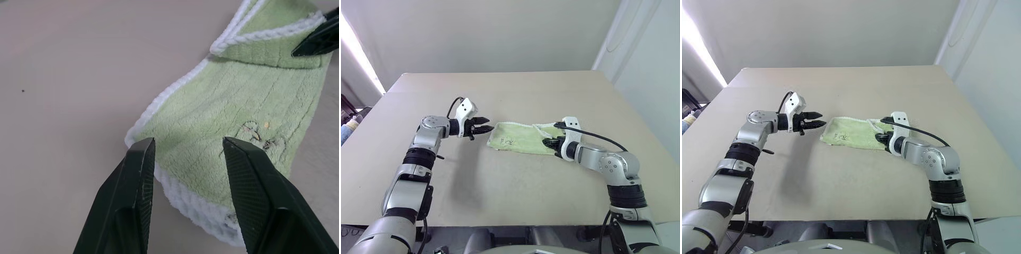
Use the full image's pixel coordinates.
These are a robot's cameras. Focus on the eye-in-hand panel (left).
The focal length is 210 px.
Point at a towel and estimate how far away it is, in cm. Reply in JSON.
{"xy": [238, 101], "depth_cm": 17.4}
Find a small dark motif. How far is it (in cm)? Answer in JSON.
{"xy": [259, 139], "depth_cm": 15.0}
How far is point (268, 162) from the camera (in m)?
0.072
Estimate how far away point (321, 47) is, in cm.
18.1
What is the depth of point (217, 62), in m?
0.211
